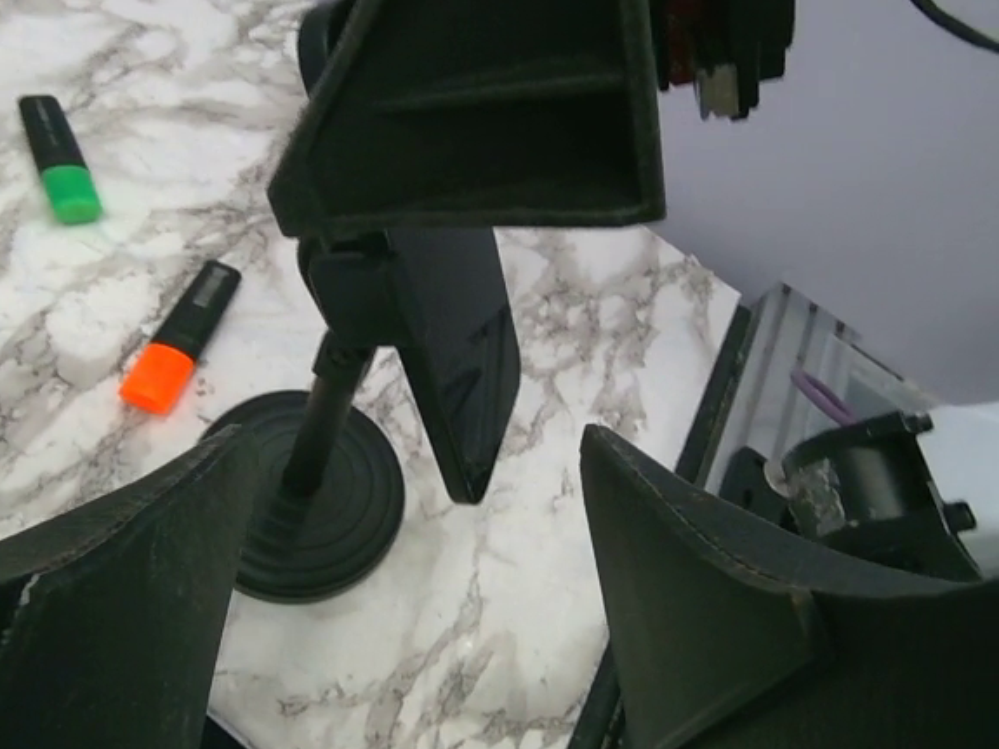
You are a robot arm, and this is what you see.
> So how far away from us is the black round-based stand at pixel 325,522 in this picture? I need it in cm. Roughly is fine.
roughly 34 centimeters
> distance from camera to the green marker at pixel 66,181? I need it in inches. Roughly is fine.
roughly 16 inches
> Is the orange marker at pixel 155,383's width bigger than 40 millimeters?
no
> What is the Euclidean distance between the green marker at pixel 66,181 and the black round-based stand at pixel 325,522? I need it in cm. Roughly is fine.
roughly 25 centimeters
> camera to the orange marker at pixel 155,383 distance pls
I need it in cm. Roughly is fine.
roughly 35 centimeters
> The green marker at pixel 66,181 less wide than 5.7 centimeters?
yes
